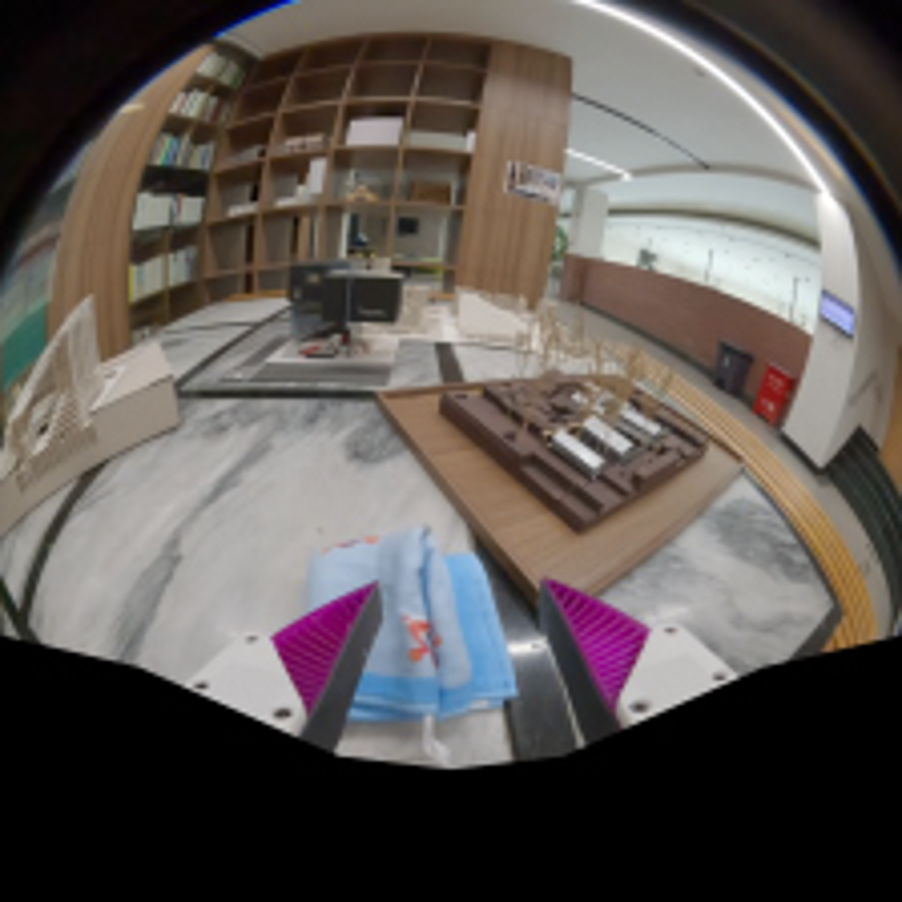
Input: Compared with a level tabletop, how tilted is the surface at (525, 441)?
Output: About 9 deg.
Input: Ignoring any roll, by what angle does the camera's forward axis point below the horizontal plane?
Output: About 33 deg.
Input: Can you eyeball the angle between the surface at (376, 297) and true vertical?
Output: About 1 deg.
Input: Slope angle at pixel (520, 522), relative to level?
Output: About 1 deg.
